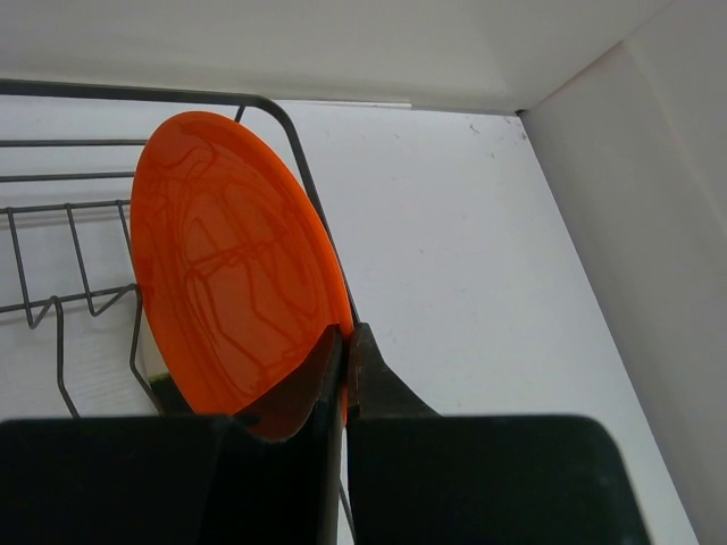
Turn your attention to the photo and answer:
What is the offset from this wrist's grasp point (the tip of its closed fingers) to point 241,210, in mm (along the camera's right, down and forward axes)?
(-43, -44, 25)

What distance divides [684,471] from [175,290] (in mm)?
677

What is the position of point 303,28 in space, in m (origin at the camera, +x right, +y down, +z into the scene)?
(-0.051, -0.201, 0.364)

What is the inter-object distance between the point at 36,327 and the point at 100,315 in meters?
0.04

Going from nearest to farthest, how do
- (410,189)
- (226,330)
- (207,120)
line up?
(207,120) → (226,330) → (410,189)

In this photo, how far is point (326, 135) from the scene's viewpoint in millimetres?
440

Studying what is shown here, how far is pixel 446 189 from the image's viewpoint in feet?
1.65

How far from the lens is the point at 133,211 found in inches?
8.30

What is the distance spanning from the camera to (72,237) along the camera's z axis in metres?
0.30

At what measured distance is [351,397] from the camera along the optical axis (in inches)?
3.42

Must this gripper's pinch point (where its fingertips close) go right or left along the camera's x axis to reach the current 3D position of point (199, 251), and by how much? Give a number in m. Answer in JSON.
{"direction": "left", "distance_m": 0.067}

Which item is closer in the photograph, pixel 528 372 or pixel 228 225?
pixel 228 225

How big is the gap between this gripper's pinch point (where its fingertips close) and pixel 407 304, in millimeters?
279

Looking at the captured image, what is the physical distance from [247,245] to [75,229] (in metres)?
0.19

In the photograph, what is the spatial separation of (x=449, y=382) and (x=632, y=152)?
15.88 inches

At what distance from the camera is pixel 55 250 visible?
11.42 inches

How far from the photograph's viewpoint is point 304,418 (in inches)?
2.90

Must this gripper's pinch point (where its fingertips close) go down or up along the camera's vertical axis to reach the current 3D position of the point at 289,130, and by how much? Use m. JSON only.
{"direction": "up", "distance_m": 0.111}

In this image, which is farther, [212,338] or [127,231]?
[127,231]

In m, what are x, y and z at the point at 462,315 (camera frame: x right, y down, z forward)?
(0.098, 0.040, 0.455)

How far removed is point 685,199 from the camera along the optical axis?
53.5 cm

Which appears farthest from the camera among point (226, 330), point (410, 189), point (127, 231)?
point (410, 189)

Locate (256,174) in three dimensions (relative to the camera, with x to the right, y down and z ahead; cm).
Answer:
(-3.9, -3.6, 16.0)

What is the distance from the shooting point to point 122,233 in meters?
0.31

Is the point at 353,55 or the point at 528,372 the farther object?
the point at 528,372

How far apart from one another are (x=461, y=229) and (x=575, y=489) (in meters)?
0.48

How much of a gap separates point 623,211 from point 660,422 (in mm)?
286
